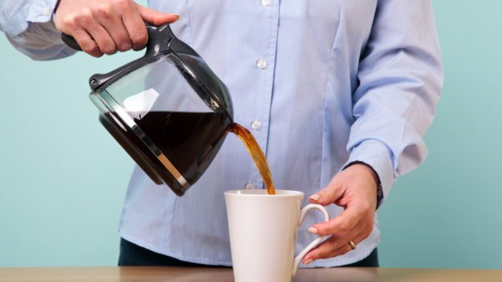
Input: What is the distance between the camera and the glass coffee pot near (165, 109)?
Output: ~117.8 cm
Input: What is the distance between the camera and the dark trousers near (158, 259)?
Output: ~143.5 cm
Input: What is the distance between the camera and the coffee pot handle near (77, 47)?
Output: ~124.0 cm
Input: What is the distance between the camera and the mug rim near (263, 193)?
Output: ~125.7 cm
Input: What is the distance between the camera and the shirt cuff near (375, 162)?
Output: ~129.4 cm
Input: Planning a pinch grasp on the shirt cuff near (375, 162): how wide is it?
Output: ~6.6 cm
